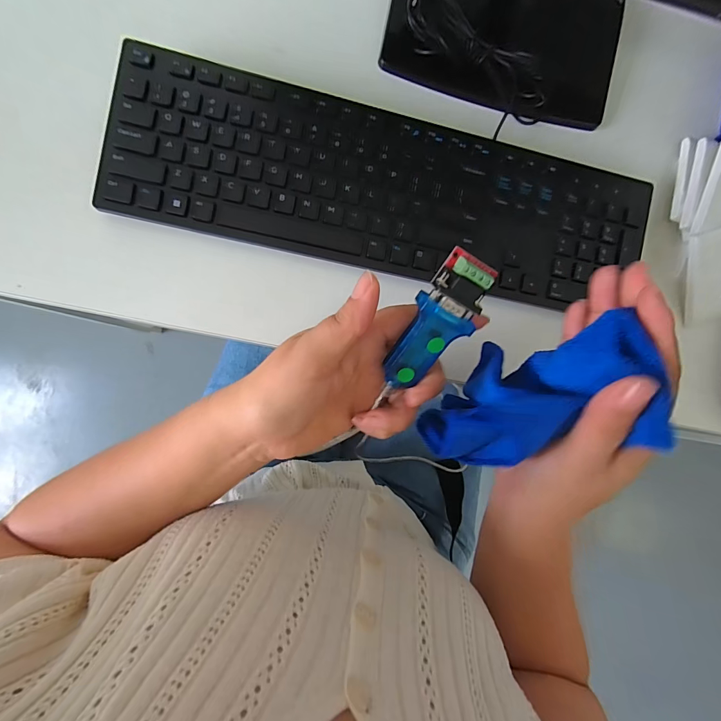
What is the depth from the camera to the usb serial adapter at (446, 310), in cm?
21.1
